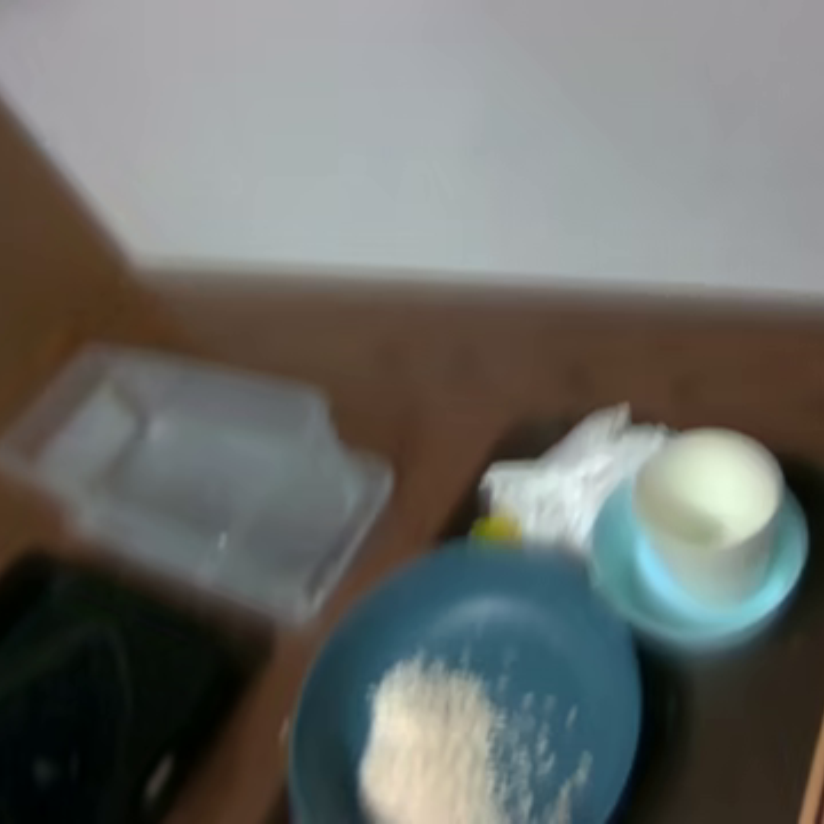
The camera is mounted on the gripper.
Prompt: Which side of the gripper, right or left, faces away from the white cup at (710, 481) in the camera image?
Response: left

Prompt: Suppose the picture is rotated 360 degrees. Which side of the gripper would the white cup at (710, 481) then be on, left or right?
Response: right

